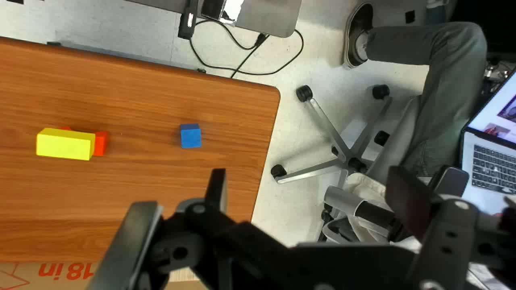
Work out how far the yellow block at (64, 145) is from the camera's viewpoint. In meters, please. 0.371 meters.
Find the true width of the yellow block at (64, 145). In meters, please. 0.036 meters.
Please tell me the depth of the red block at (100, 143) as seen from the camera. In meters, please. 0.417 meters.
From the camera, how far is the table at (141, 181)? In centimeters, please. 47.9 centimeters.
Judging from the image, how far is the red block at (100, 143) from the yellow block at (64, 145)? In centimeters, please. 5.1 centimeters.
